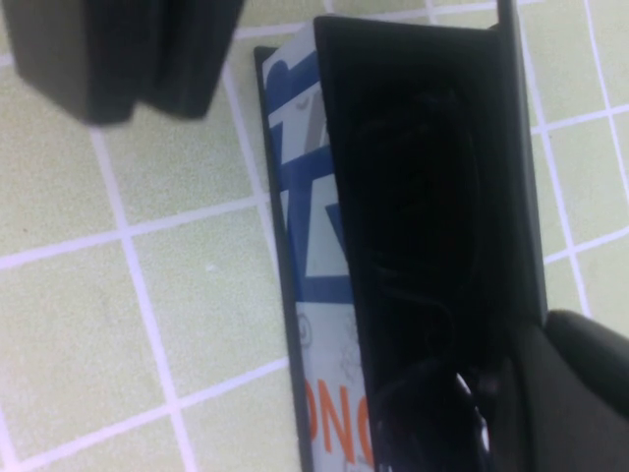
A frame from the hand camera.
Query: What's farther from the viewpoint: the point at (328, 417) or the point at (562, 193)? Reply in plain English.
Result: Probably the point at (562, 193).
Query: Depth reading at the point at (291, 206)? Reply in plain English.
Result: It's 174 millimetres away.
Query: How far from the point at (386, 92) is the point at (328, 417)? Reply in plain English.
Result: Around 90 millimetres, point to point.
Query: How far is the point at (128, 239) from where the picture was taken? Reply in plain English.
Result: That's 160 millimetres.
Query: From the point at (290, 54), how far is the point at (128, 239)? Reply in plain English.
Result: They're about 67 millimetres apart.
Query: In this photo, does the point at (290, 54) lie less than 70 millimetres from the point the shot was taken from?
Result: No.
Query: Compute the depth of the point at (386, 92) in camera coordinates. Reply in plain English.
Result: 160 millimetres from the camera.
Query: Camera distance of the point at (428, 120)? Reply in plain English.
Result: Around 165 millimetres.
